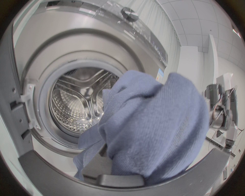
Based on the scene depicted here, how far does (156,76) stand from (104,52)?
238mm

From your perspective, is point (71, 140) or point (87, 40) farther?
point (71, 140)

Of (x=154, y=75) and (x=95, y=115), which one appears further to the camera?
(x=95, y=115)

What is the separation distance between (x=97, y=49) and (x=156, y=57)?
0.233 m

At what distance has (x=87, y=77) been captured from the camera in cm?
39.0

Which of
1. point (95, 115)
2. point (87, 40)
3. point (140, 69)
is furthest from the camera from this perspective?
point (95, 115)

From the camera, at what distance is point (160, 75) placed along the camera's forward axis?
293mm

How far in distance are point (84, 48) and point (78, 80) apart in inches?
12.02

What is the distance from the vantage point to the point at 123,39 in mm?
147

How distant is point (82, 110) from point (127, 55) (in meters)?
0.448

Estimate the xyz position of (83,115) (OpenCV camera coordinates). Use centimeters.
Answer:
(-28.5, 13.2, 43.8)

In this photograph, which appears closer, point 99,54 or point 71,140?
point 99,54

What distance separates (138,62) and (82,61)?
165 mm

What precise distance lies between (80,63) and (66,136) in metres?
0.264

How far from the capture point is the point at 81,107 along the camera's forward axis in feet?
1.395

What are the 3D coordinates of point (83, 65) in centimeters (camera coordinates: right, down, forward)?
(-8.8, -7.4, 13.0)

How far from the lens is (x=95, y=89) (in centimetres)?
44.0

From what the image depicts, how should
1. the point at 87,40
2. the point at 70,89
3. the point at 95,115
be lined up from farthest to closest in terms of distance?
1. the point at 95,115
2. the point at 70,89
3. the point at 87,40

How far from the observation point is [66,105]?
367mm

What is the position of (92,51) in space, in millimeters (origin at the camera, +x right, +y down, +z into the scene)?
(-72, -111, 134)

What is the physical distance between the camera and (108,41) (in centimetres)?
13.9

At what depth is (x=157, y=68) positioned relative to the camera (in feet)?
0.857

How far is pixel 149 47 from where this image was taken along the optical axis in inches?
7.77
